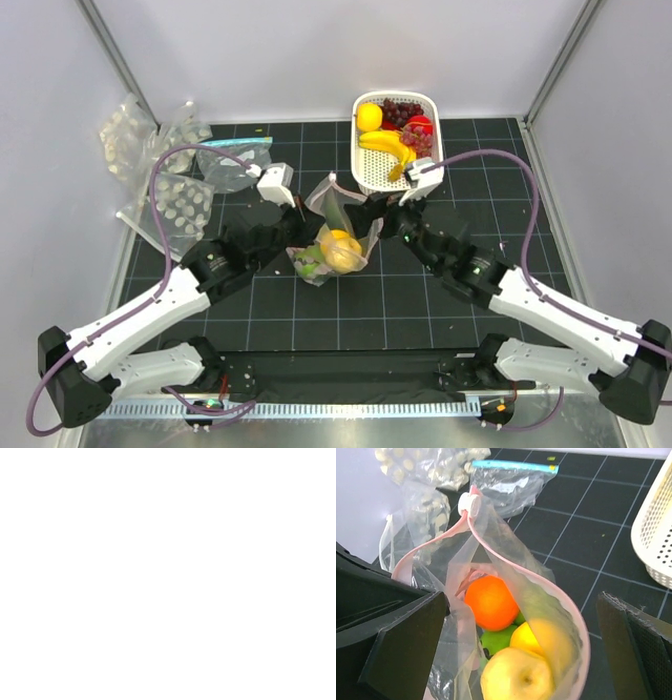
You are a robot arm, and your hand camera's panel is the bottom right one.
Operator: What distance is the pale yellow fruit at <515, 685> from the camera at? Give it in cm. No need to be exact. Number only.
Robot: 24
